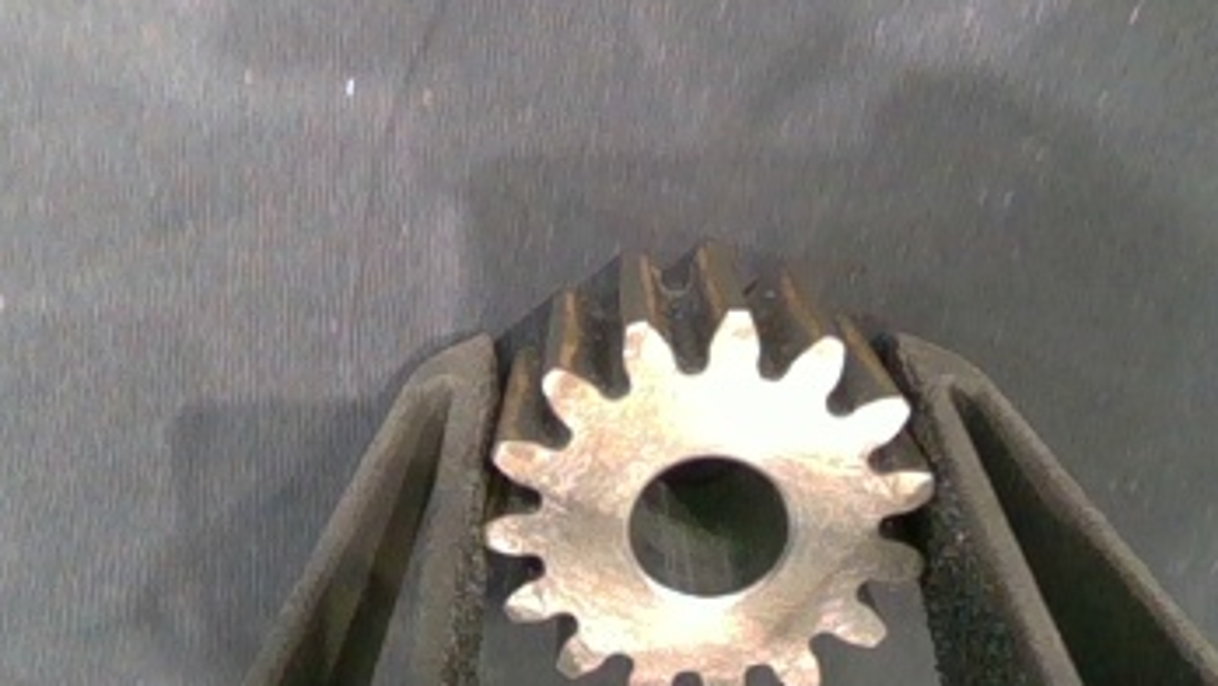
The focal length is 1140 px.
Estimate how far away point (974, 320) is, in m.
0.120
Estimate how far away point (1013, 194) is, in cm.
11.4
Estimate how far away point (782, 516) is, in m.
0.108
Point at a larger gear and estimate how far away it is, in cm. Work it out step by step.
Pixel: (701, 411)
Opposite edges: (493, 459), (925, 498)
Size in the image = sqrt((925 - 493)**2 + (498 - 459)**2) = 434 px
Physical size ~ 4.0 cm
Distance from the camera = focal length * physical size / size in the image = 1140 * 4.0 / 434 = 10.5 cm
